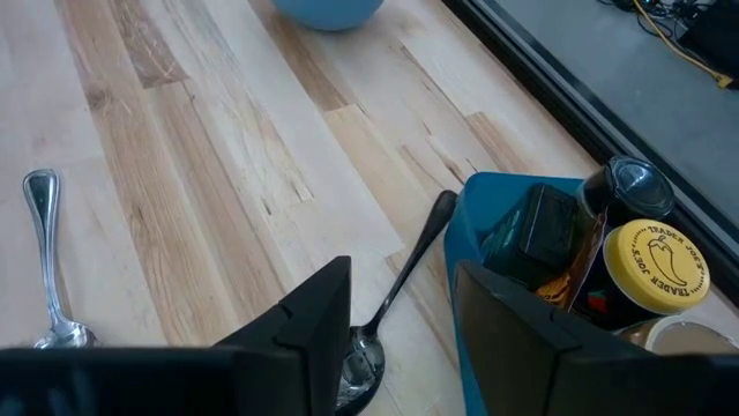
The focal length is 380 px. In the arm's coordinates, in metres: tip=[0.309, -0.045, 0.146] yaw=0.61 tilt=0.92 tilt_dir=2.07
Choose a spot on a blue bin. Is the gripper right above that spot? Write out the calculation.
Blue bin: pixel (485, 199)
Where the gripper would land: (353, 361)
Error right in the picture ≈ 0.091 m
Error up in the picture ≈ 0.107 m
Picture right, in the arm's axes = (cos(yaw), sin(yaw)) = (cos(0.61), sin(0.61)) = (0.820, 0.573)
Picture up, in the arm's axes = (-sin(yaw), cos(yaw)) = (-0.573, 0.820)
Move = error right × picture right + error up × picture up = 0.091 × (0.820, 0.573) + 0.107 × (-0.573, 0.820) = (0.013, 0.140) m
Goal = tip + move = (0.309, -0.045) + (0.013, 0.140) = (0.322, 0.095) m
Length of the move = √(0.013² + 0.140²) = 0.141 m
Lined up (within 0.02 m)? 0.141 ≥ 0.02, so no
